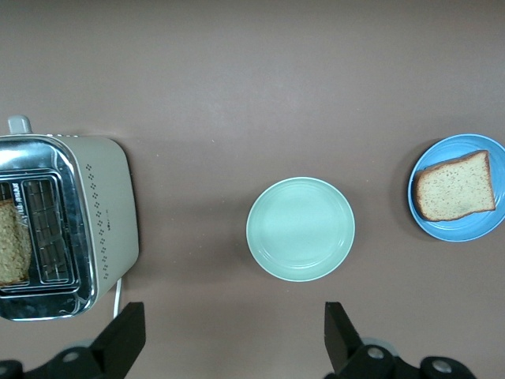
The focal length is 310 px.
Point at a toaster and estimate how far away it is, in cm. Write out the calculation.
Location: (65, 185)
Edges: (69, 136), (69, 317)
Apparent size = 317 - 136 = 181 px
Real size ≈ 24.7 cm
Depth = focal length × real size / apparent size = 310 × 24.7 / 181 = 42.3 cm
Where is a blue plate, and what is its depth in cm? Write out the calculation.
Location: (472, 227)
Edges: (456, 135), (456, 241)
Apparent size = 241 - 135 = 106 px
Real size ≈ 19.5 cm
Depth = focal length × real size / apparent size = 310 × 19.5 / 106 = 57.0 cm
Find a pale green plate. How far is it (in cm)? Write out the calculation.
Location: (301, 221)
Edges: (262, 267), (338, 191)
Apparent size = √((338 - 262)² + (267 - 191)²) = 107 px
Real size ≈ 19.8 cm
Depth = focal length × real size / apparent size = 310 × 19.8 / 107 = 57.4 cm
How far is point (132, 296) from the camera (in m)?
0.602
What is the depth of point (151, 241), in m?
0.584
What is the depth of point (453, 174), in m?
0.541
